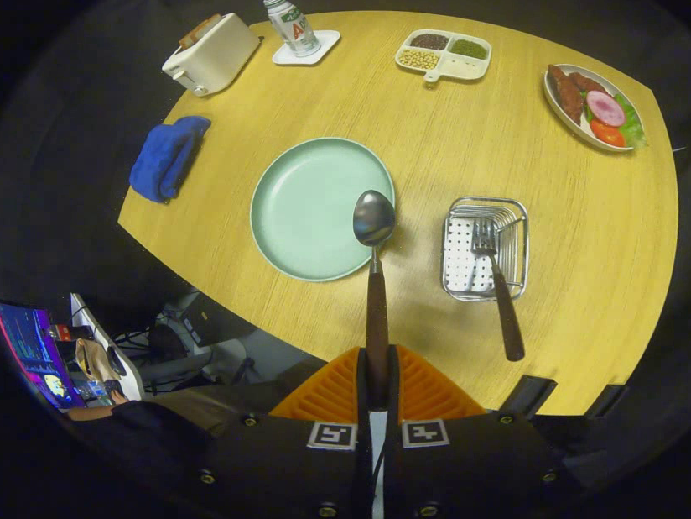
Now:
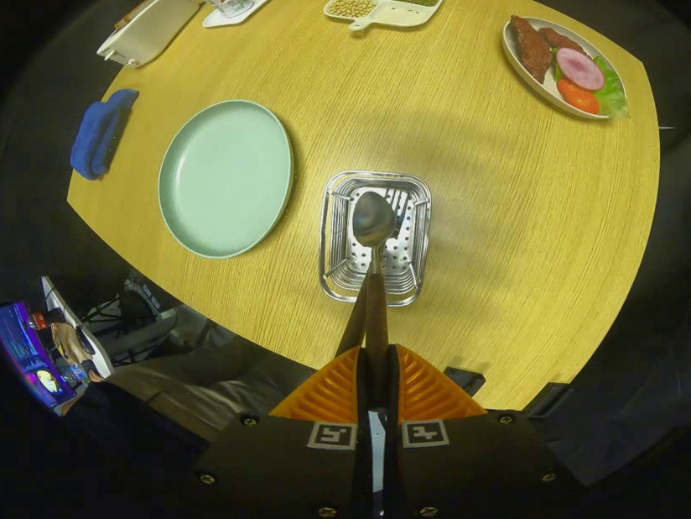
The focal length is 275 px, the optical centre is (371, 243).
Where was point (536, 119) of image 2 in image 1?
[578, 156]
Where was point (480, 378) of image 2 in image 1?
[551, 383]
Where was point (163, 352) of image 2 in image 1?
[198, 384]
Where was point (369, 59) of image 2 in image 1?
[444, 109]
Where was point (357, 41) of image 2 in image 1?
[430, 92]
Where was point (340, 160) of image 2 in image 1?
[431, 196]
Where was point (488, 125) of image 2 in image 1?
[544, 165]
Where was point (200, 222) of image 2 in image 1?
[294, 247]
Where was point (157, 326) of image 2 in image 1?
[188, 360]
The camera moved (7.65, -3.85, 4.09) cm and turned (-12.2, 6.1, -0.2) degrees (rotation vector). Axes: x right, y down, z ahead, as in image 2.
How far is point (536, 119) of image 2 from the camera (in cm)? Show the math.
Match in image 1: (578, 156)
Lens distortion: too large to triangulate
Estimated depth ≈ 25.7 cm
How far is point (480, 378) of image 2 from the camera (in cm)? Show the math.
Match in image 1: (551, 383)
Lens distortion: too large to triangulate
Estimated depth ≈ 28.6 cm
